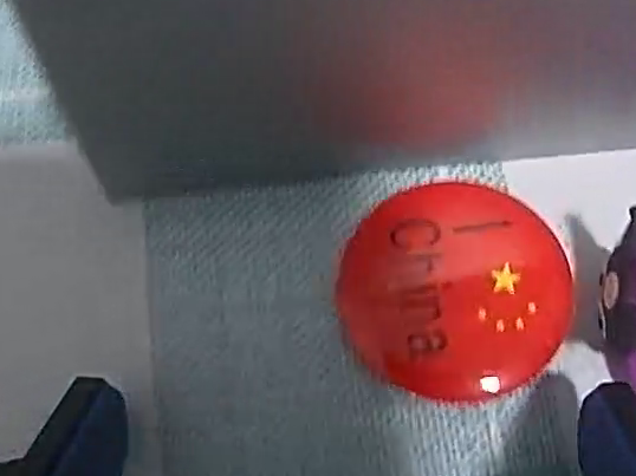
Pushing the box at (469, 69) leftward: does that bring it nearer the image centre?
A: no
B: yes
-> B
If the left and right halves of the photo were swapped, would the red China badge at (454, 293) end up in the right half?
A: yes
B: no
-> B
